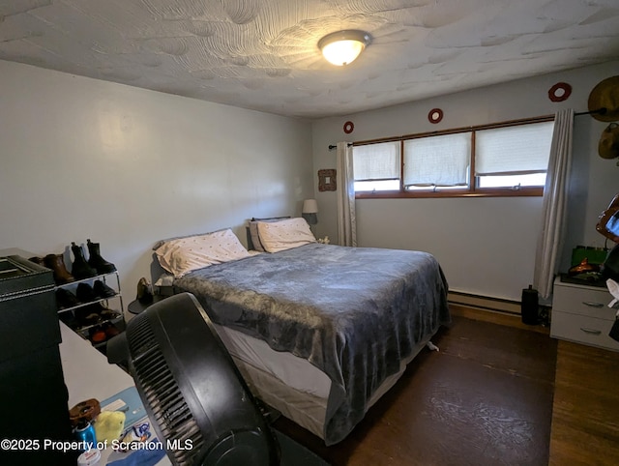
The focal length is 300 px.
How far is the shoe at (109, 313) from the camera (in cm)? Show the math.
Edge pixels: (99, 313), (119, 315)
Actual span parallel to the image plane ≈ 15.2 cm
Span in pixels = √((119 - 99)² + (315 - 313)²) = 20 px
Depth = focal length · actual span / span in pixels = 300 · 15.2 / 20 = 228.0 cm
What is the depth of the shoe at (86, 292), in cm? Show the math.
Edge pixels: (76, 295), (97, 295)
Actual span parallel to the image plane ≈ 16.0 cm
Span in pixels = 97 - 76 = 21 px
Depth = focal length · actual span / span in pixels = 300 · 16.0 / 21 = 228.6 cm
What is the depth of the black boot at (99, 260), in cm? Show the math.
Edge pixels: (87, 239), (111, 272)
Actual span parallel to the image plane ≈ 31.6 cm
Span in pixels = √((111 - 87)² + (272 - 239)²) = 41 px
Depth = focal length · actual span / span in pixels = 300 · 31.6 / 41 = 231.2 cm
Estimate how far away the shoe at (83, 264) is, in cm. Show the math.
Edge pixels: (72, 243), (91, 277)
Actual span parallel to the image plane ≈ 29.0 cm
Span in pixels = √((91 - 72)² + (277 - 243)²) = 39 px
Depth = focal length · actual span / span in pixels = 300 · 29.0 / 39 = 223.1 cm
